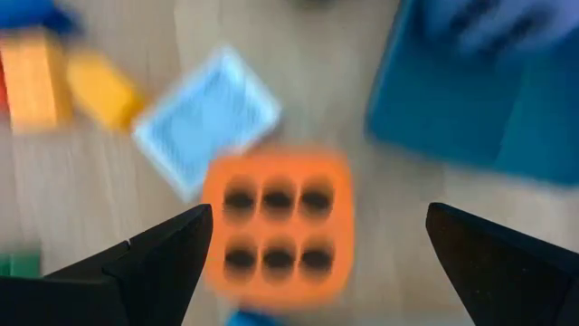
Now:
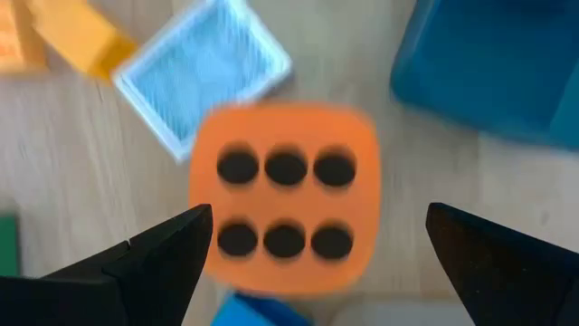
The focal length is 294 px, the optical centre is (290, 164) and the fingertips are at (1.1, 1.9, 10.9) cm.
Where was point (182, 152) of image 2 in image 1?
[189, 191]
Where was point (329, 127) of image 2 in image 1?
[311, 167]
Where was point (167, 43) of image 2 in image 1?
[178, 99]
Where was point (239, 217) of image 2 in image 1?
[240, 245]
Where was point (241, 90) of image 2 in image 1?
[239, 136]
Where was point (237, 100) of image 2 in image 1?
[236, 145]
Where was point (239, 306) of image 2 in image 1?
[241, 325]
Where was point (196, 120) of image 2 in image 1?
[202, 163]
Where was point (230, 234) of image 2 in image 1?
[233, 258]
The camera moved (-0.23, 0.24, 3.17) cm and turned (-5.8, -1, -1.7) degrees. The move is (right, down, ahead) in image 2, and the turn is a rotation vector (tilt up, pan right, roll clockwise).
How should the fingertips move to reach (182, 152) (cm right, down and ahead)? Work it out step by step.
Same point in image 1: (189, 191)
Lens distortion: small
Without the rotation = (189, 191) rotated by (5.8, 1, 1.7) degrees = (195, 158)
Shift in x = 195 - 182 = 13 px
Pixels from centre = 195 - 290 = -95 px
Depth = (focal length * move right - pixels from centre * move ahead) / shift = (294 * (-0.23) - (-95) * 3.17) / 13 = (-67.62 - (-301.15)) / 13 = 233.53 / 13 = 18.0 cm
Right of the camera = (x - centre x) * depth / focal length = (182 - 290) * 18.0 / 294 = -6.6 cm
Down from the camera = (y - centre y) * depth / focal length = (152 - 164) * 18.0 / 294 = -0.7 cm
Offset = (right, down, depth) - fingertips = (-6.6, -0.7, 18.0) - (1.1, 1.9, 10.9) = (-7.7, -2.6, 7.1) cm
If I closed now, would that point be between the fingertips? no
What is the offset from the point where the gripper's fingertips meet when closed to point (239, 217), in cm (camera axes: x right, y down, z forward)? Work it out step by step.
Same point in image 1: (240, 245)
Lens distortion: small
Without the rotation = (240, 245) rotated by (5.8, 1, 1.7) degrees = (244, 212)
Shift in x = 244 - 239 = 5 px, too small to triangulate
Estimated depth: about 11.6 cm
Right of the camera = (x - centre x) * depth / focal length = (239 - 290) * 11.6 / 294 = -2.0 cm
Down from the camera = (y - centre y) * depth / focal length = (217 - 164) * 11.6 / 294 = 2.1 cm
Offset = (right, down, depth) - fingertips = (-2.0, 2.1, 11.6) - (1.1, 1.9, 10.9) = (-3.1, 0.2, 0.7) cm
If I closed now, would that point be between the fingertips? maybe
